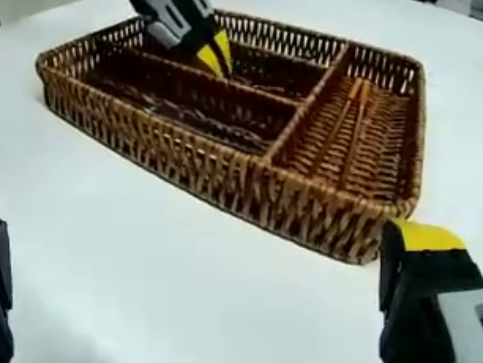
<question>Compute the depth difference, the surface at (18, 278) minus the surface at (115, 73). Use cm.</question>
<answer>Approximately -16.5 centimetres</answer>
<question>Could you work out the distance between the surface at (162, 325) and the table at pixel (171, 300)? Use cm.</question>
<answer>Approximately 1.7 centimetres</answer>
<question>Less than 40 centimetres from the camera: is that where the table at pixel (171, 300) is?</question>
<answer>Yes</answer>
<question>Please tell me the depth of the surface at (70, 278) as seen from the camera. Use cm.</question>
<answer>Approximately 17.9 centimetres</answer>
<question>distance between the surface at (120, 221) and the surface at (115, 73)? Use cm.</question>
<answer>Approximately 19.6 centimetres</answer>
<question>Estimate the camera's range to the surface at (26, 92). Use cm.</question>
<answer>Approximately 31.5 centimetres</answer>
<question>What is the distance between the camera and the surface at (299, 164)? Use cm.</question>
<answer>Approximately 26.5 centimetres</answer>
